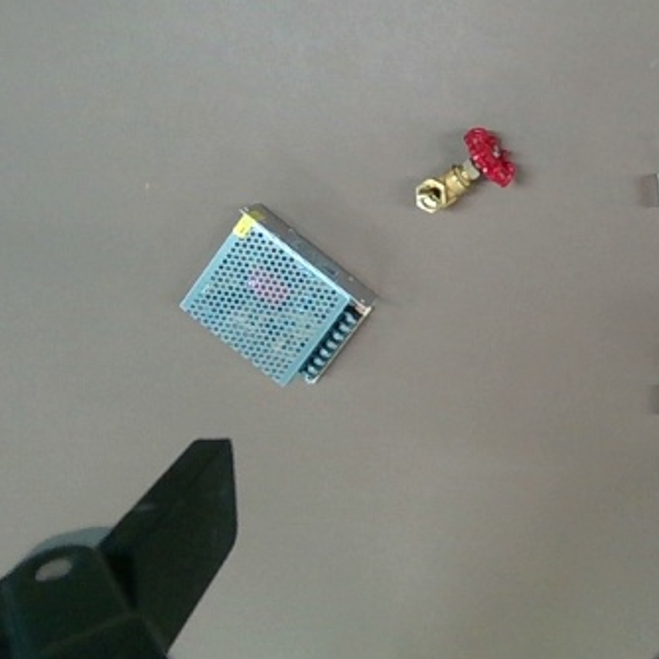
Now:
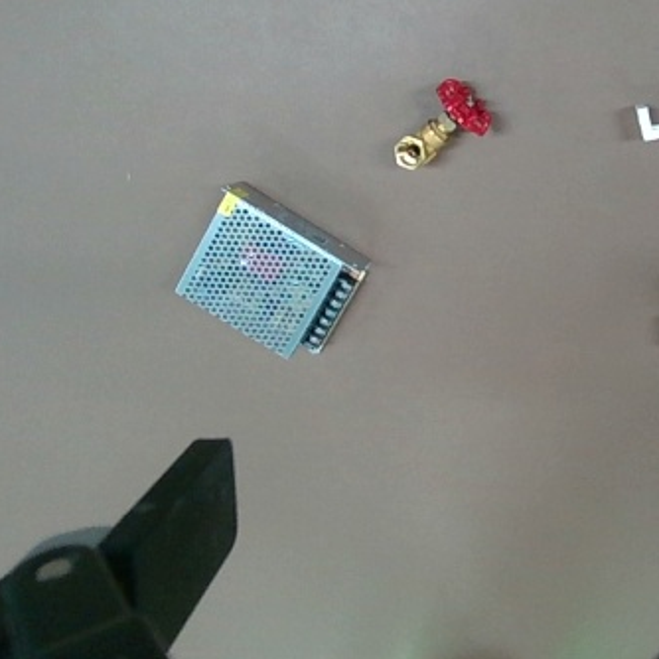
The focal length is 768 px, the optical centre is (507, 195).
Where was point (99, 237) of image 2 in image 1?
[110, 243]
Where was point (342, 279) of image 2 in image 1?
[348, 312]
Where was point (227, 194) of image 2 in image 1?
[244, 215]
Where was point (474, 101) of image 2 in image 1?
[500, 152]
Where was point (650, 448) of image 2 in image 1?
[635, 516]
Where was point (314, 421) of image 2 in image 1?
[302, 451]
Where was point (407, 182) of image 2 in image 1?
[424, 223]
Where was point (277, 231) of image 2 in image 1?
[289, 258]
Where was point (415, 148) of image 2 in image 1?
[436, 192]
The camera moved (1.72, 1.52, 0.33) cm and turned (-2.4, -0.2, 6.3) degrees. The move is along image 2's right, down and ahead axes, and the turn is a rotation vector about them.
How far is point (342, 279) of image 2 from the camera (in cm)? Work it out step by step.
Same point in image 1: (348, 312)
Lens distortion: small
With the camera's turn undone = (348, 312) rotated by (2.4, 0.2, -6.3) degrees = (364, 296)
Disparity in x = 364 - 342 = 22 px
Pixels from centre = 364 - 507 = -143 px
Depth = (focal length * move right - pixels from centre * move ahead) / disparity = (768 * 1.72 - (-143) * 0.33) / 22 = (1320.96 - (-47.19)) / 22 = 1368.15 / 22 = 62.2 cm
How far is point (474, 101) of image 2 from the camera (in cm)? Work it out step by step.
Same point in image 1: (500, 152)
Lens distortion: small
With the camera's turn undone = (500, 152) rotated by (2.4, 0.2, -6.3) degrees = (496, 121)
Disparity in x = 496 - 474 = 22 px
Pixels from centre = 496 - 507 = -11 px
Depth = (focal length * move right - pixels from centre * move ahead) / disparity = (768 * 1.72 - (-11) * 0.33) / 22 = (1320.96 - (-3.63)) / 22 = 1324.59 / 22 = 60.2 cm
